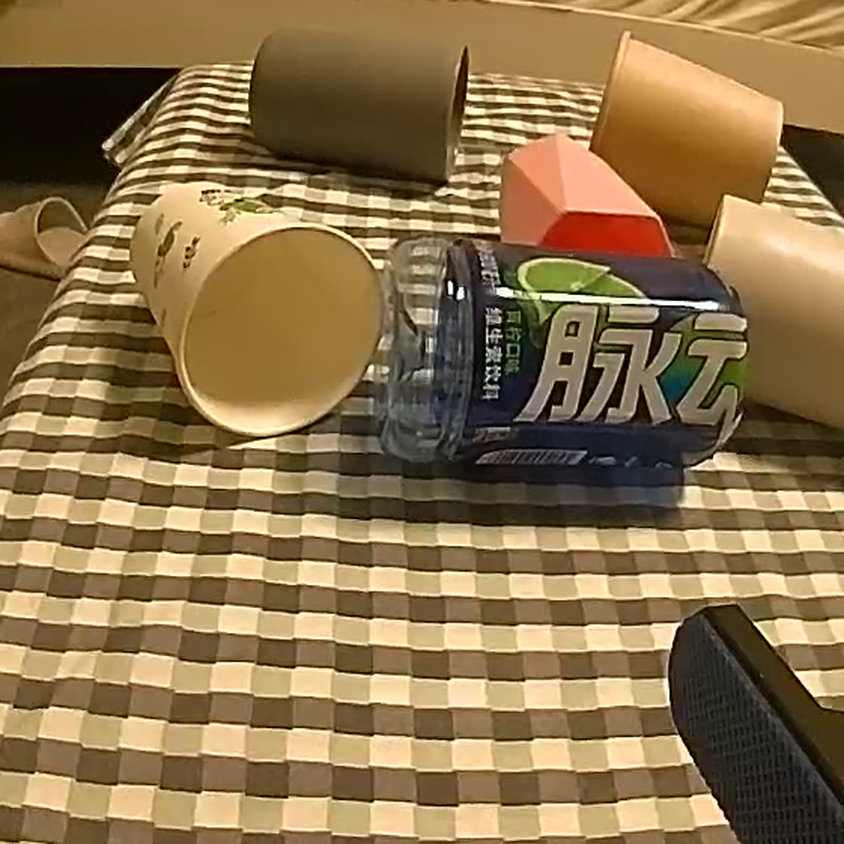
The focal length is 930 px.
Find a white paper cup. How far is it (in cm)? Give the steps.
Location: (255, 310)
Edges: (204, 418), (286, 213)
Size in the image = sqrt((286 - 204)**2 + (418 - 213)**2) = 221 px
True size ~ 6.9 cm
Depth = focal length * true size / size in the image = 930 * 6.9 / 221 = 29.0 cm
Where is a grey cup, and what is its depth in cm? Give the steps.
Location: (358, 103)
Edges: (250, 95), (462, 119)
Size in the image = sqrt((462 - 250)**2 + (119 - 95)**2) = 213 px
True size ~ 10.3 cm
Depth = focal length * true size / size in the image = 930 * 10.3 / 213 = 45.0 cm
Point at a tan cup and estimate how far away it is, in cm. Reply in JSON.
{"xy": [689, 122], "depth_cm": 38.7}
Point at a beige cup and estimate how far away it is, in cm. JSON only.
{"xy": [838, 321], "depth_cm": 27.4}
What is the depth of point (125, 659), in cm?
22.6
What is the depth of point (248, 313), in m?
0.283
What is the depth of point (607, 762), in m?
0.204
